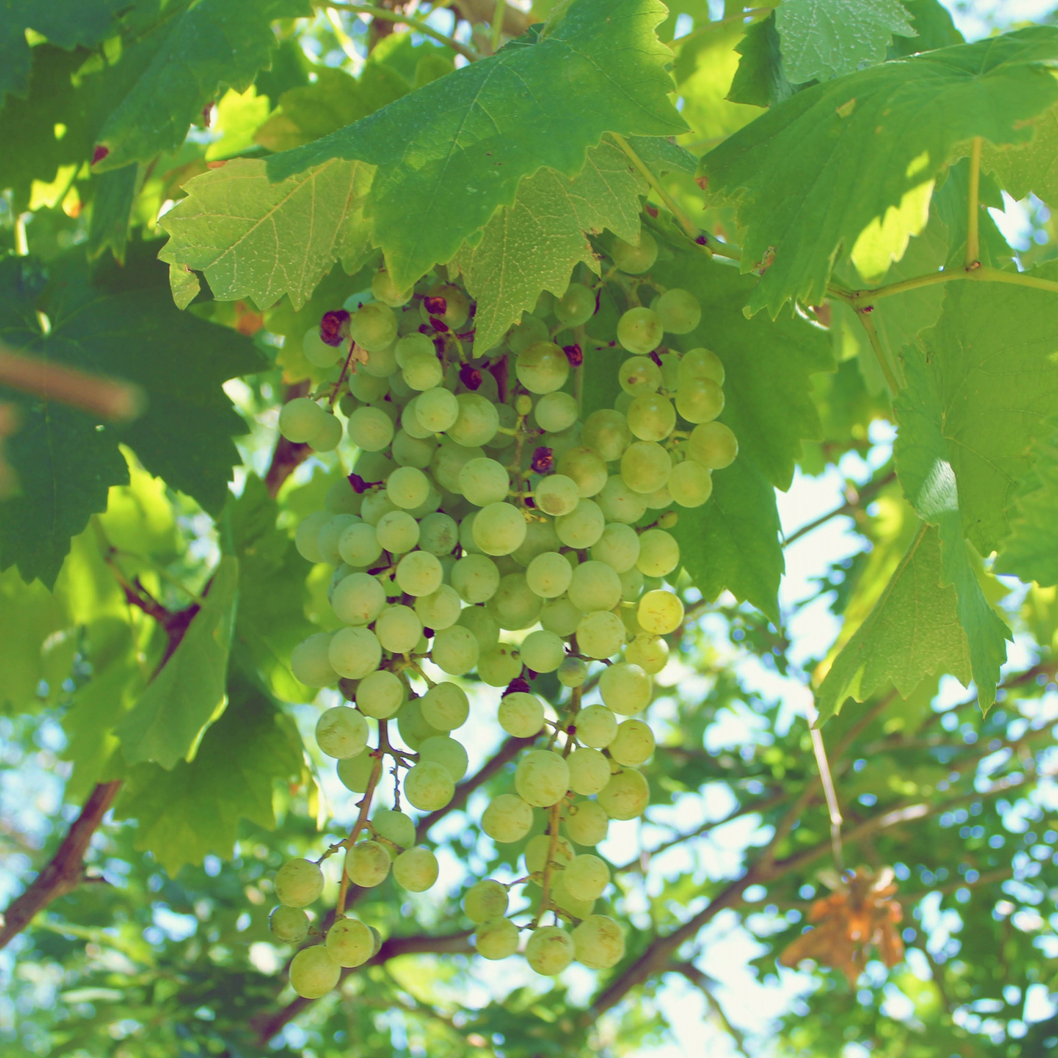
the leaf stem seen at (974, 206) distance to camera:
502 mm
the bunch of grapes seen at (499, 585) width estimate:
131 mm
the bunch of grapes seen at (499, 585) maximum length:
245 mm
